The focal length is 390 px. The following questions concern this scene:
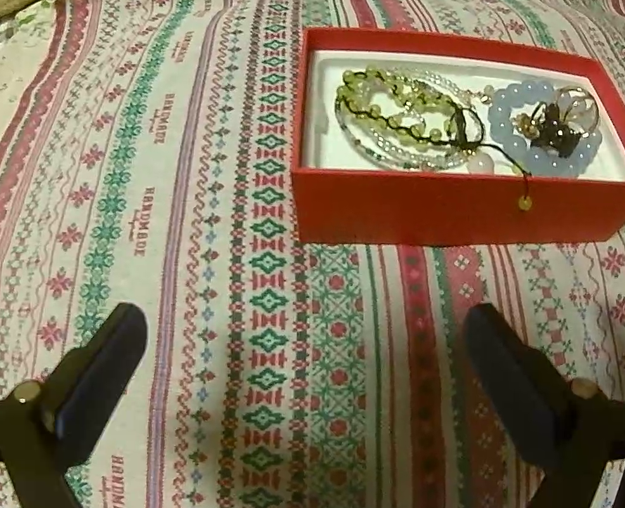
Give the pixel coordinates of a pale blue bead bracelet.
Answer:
(547,165)

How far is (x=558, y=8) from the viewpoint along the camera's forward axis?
0.26 m

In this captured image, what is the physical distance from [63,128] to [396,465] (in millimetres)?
298

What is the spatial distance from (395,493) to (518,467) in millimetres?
58

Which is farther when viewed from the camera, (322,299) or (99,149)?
(99,149)

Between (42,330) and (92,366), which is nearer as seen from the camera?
(92,366)

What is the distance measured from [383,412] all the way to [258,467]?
0.06 m

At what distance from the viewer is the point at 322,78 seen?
180 mm

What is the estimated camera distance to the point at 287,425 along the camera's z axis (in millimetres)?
152

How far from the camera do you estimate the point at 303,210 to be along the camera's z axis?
0.523 ft

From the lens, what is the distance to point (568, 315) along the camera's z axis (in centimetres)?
16.5

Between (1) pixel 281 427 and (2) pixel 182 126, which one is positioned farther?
(2) pixel 182 126

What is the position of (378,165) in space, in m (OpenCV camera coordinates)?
(0.028, -0.037, 0.158)

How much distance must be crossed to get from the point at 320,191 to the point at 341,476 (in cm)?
11.6

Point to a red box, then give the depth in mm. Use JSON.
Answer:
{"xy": [445, 210], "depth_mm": 154}

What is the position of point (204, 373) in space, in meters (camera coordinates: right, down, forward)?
(-0.047, 0.054, 0.165)

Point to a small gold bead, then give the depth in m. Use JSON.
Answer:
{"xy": [526, 201], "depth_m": 0.139}

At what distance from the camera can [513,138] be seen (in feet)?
0.53

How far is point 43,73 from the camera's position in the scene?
280 mm

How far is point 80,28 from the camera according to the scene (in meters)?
0.29
